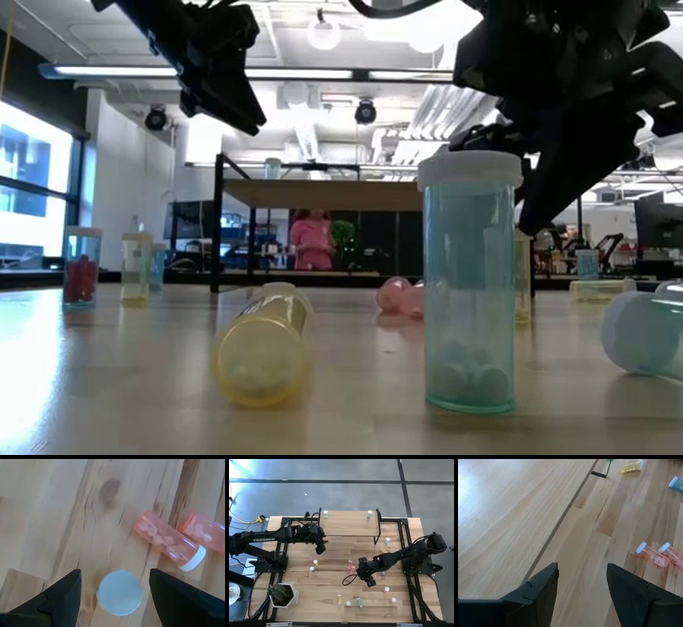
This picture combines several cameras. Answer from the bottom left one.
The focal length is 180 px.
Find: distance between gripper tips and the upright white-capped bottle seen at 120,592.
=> 10mm.
